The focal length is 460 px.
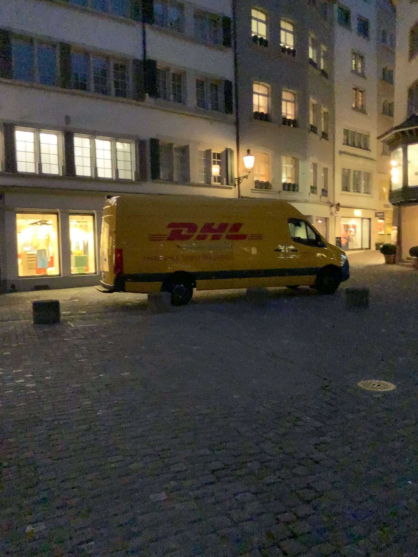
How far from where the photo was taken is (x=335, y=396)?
390cm

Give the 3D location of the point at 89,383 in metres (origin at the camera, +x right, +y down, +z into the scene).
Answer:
(-1.16, 1.08, 4.49)

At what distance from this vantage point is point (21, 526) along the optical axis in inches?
87.4

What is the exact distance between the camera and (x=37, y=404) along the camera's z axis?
393 centimetres

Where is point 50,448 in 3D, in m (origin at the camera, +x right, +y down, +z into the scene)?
(-1.06, 1.17, 3.08)

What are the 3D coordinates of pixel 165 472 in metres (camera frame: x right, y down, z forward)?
(-0.25, 1.17, 2.69)

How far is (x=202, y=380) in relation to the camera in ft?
14.8

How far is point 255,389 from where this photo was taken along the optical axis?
4.18m

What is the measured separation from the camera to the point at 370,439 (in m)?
3.04

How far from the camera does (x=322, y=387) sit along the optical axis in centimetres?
415

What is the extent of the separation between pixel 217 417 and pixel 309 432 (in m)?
0.71

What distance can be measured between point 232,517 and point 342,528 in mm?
511

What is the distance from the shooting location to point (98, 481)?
262 centimetres

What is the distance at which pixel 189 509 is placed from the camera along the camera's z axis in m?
2.32

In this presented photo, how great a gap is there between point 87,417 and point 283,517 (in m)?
1.89
